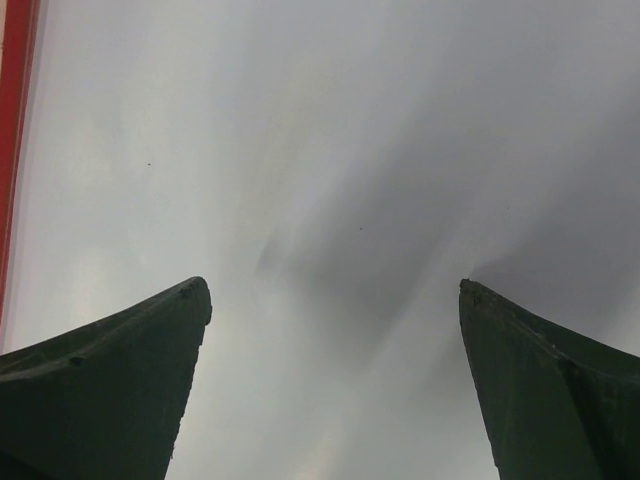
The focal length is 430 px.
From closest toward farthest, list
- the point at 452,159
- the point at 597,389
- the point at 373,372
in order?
the point at 597,389, the point at 452,159, the point at 373,372

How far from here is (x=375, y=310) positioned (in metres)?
0.167

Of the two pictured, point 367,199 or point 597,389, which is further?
point 367,199

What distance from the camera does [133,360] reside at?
101mm

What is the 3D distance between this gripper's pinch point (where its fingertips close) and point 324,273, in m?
0.021

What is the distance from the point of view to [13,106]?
18.0cm

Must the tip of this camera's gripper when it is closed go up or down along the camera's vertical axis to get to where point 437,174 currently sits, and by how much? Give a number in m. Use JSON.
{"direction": "up", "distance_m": 0.039}

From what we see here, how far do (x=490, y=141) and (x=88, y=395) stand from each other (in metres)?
0.126

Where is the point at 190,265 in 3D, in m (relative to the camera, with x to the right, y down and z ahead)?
(-0.055, 0.011, 0.190)

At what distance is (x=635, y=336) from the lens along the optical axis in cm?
13.6

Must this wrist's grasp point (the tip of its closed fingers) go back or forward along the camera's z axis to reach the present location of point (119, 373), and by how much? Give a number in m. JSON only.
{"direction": "back", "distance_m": 0.054}

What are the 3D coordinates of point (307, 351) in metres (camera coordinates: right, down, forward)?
(-0.005, 0.047, 0.184)

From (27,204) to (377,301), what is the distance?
0.542ft

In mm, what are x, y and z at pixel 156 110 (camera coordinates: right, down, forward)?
(-63, -51, 172)

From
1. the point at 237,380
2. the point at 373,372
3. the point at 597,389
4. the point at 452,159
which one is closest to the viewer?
the point at 597,389

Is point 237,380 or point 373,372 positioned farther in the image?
point 237,380

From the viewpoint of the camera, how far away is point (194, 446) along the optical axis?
0.227 meters

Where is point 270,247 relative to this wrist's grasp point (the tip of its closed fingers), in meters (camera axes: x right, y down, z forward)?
(-0.025, -0.014, 0.025)

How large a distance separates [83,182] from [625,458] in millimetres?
208

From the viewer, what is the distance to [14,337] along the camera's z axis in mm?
241

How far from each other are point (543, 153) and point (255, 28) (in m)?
0.105

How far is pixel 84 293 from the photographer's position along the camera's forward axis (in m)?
0.216

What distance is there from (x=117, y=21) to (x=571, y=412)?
0.189m

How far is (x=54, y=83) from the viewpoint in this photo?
18.1 centimetres

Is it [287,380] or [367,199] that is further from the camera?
[287,380]

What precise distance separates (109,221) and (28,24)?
8.0 centimetres

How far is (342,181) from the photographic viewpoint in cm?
15.5
